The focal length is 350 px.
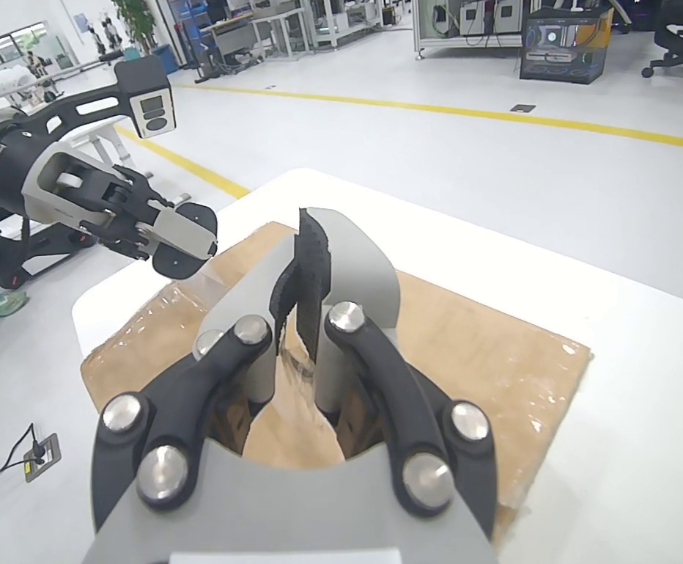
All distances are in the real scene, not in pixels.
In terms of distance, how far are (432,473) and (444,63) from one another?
3.56 metres

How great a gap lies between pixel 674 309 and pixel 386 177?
5.117 ft

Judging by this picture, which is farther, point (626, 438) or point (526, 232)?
point (526, 232)

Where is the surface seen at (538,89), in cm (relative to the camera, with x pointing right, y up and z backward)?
(129.6, 124.5, -223.1)

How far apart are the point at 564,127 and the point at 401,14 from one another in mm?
3918

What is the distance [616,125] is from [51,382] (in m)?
2.83

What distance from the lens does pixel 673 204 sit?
1.35 meters

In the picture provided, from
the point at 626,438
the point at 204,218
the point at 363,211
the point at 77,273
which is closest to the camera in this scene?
the point at 204,218

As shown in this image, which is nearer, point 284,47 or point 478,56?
point 478,56

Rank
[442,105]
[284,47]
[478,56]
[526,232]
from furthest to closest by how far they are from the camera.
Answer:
[284,47] → [478,56] → [442,105] → [526,232]

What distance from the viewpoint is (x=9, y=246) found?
1.50 m

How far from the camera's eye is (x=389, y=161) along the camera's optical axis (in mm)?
1947

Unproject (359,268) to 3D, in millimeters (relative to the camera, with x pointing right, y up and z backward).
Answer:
(4, 4, -100)

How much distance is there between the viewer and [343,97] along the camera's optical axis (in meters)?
2.83

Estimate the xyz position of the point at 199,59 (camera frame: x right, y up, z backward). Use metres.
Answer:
(-1.988, 3.098, -4.382)

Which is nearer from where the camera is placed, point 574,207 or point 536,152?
point 574,207

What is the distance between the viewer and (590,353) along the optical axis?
22.6 centimetres

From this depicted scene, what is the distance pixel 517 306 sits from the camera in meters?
0.46

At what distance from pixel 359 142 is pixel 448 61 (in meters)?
1.51

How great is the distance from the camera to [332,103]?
2768 mm

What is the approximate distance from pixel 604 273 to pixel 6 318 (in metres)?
2.25

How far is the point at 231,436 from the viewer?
0.08 metres

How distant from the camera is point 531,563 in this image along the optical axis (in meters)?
0.29
